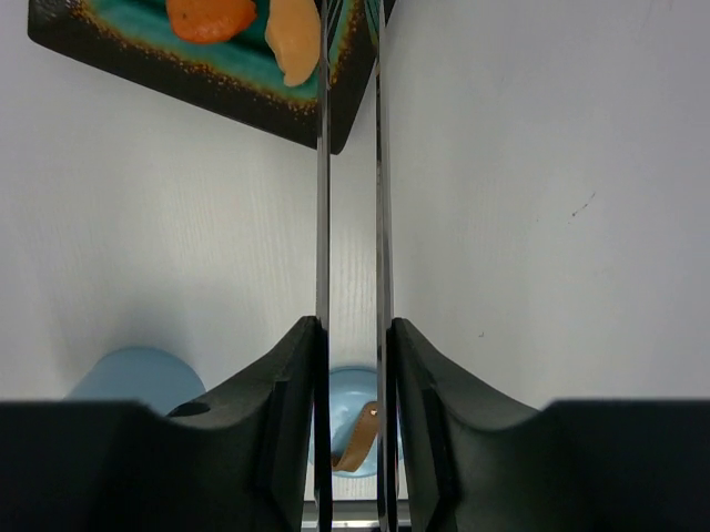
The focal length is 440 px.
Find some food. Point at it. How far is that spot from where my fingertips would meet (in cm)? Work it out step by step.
Where the fingertips would meet: pixel (354, 327), depth ~ 14.9 cm
Food: pixel (198, 21), depth ~ 25.2 cm
Forward = object depth - fingertip depth = 25.2 - 14.9 = 10.3 cm
Right of the fingertips ~ -9.3 cm
Down from the fingertips ~ -16.6 cm
Straight-line distance = sqrt(forward**2 + right**2 + down**2) = sqrt(10.3**2 + (-9.3)**2 + (-16.6)**2) = 21.6 cm
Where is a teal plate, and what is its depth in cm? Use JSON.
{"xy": [124, 38], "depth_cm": 26.9}
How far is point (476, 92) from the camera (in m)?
0.299
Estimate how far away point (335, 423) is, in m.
0.371
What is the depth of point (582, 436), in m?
0.032
